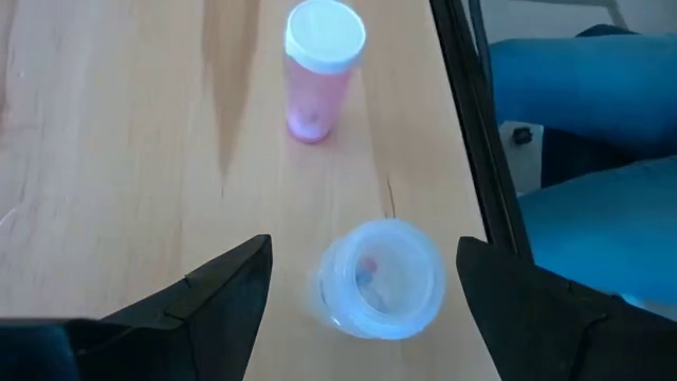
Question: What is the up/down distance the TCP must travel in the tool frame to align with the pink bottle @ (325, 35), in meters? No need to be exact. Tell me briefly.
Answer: A correction of 0.07 m up.

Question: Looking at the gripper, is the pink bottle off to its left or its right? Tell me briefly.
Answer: Left, as far as I can tell.

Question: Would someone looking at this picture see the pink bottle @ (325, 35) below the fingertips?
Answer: No.

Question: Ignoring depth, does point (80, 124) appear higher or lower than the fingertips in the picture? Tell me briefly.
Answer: In the picture, point (80, 124) appears higher than the fingertips.

